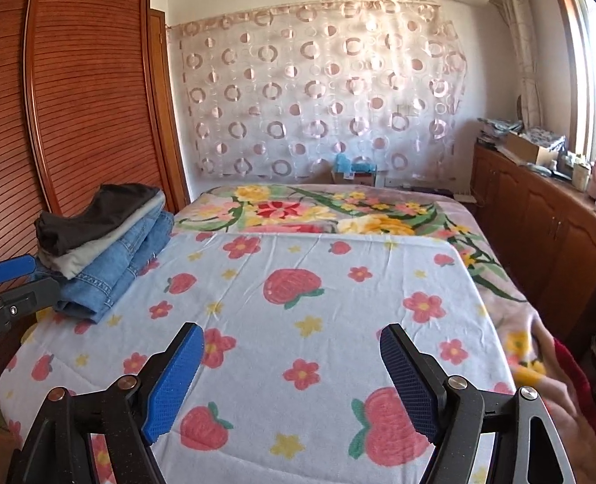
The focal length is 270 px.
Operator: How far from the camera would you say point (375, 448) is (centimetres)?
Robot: 18.4 cm
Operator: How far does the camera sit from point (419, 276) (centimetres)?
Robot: 37.8 cm
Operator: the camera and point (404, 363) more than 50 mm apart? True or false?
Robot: True
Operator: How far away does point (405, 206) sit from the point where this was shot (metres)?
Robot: 1.214 m
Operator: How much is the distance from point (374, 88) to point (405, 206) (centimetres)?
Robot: 95.2 cm
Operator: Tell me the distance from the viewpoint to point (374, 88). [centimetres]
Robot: 161.0 cm
